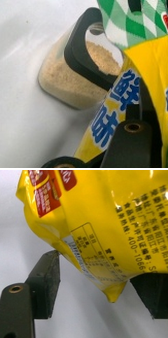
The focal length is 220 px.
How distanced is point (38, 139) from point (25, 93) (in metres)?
0.050

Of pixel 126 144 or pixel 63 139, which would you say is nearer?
pixel 126 144

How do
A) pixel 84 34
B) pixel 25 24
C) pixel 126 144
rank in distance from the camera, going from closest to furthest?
pixel 126 144 → pixel 84 34 → pixel 25 24

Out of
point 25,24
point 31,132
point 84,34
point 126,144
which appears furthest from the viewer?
point 25,24

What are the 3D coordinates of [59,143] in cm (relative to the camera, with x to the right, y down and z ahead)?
(-2.5, 6.4, 25.1)

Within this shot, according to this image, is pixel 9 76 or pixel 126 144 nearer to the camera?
pixel 126 144

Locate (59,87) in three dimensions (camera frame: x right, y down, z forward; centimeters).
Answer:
(-2.4, 0.3, 24.1)

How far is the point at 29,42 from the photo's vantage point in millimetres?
274

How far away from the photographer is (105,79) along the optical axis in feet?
0.673

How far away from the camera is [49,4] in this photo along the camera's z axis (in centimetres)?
30.7

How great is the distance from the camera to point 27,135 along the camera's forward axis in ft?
0.782

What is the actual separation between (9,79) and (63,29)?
9.9cm

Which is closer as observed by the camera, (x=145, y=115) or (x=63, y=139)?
(x=145, y=115)

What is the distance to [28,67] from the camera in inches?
10.34

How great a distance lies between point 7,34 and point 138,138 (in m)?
0.229

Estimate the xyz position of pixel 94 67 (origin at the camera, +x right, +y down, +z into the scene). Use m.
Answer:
(0.010, -0.015, 0.202)

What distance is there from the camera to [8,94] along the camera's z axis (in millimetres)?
243

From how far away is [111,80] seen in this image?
0.681 feet

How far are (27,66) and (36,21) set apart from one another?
6.2 cm

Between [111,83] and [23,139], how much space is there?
0.341ft

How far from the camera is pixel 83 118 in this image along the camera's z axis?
0.276 meters

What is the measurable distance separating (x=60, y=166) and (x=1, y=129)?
0.180 metres

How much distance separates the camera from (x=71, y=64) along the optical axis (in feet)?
0.666
